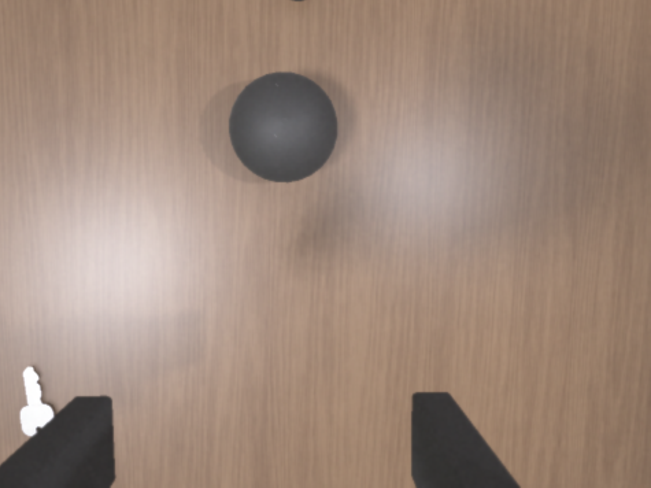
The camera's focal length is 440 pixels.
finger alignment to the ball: Right 0 cm, up 9 cm.
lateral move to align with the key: Left 15 cm.
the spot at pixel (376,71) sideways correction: Right 5 cm.
